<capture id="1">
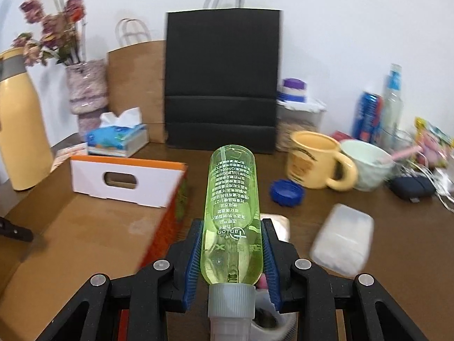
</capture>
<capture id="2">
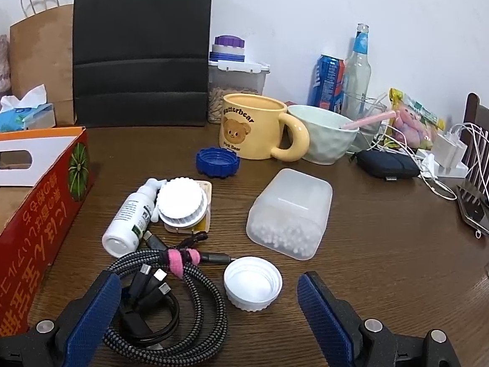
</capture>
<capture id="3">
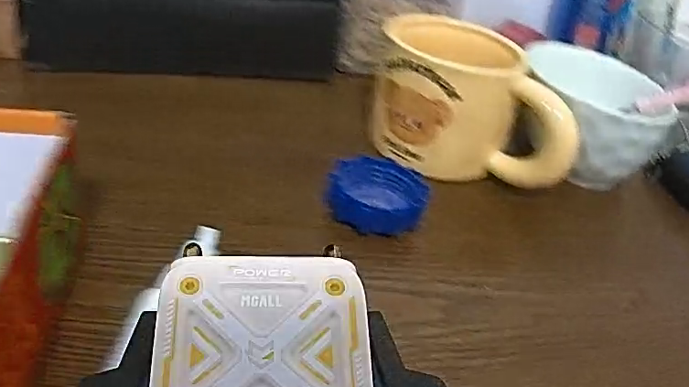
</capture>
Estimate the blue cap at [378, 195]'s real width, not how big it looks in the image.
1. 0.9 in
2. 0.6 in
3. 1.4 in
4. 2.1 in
4

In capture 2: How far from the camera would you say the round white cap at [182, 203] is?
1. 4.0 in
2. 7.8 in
2

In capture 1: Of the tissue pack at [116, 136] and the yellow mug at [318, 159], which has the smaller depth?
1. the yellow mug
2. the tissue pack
1

